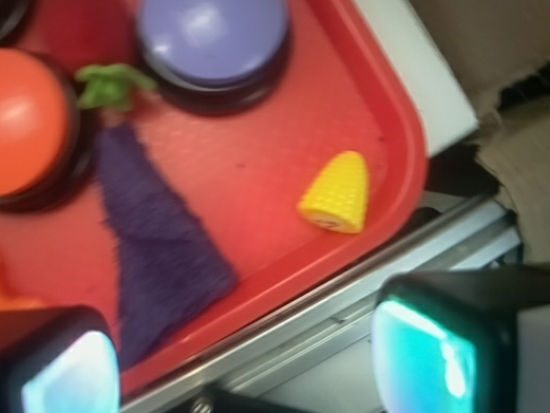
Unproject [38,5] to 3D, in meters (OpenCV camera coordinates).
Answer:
(-0.137, -0.118, 0.182)

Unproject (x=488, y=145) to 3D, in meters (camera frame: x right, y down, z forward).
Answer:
(0.129, -0.037, 0.211)

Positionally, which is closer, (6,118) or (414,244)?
(6,118)

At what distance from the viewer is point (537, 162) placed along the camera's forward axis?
0.199 m

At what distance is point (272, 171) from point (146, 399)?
0.139m

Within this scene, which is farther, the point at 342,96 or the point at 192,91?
the point at 342,96

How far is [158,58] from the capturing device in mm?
161

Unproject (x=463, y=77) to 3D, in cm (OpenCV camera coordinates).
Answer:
(12.1, -8.2, 22.3)

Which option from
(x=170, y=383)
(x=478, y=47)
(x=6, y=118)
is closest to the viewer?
(x=6, y=118)

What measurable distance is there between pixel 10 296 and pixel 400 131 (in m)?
0.234

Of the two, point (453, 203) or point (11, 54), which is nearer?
point (11, 54)

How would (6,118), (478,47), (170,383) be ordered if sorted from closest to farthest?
1. (6,118)
2. (170,383)
3. (478,47)

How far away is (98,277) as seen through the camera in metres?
0.183

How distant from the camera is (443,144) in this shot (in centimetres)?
21.6

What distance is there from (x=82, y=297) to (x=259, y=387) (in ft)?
0.350

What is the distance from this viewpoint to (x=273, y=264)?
0.641 ft

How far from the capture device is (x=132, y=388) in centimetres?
17.1

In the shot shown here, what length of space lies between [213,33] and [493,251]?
0.189 meters

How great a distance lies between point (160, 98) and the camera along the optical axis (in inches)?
7.49

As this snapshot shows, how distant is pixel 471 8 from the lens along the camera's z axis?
194 mm

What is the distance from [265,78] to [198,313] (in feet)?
0.419

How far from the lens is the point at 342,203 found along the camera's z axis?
0.568 feet
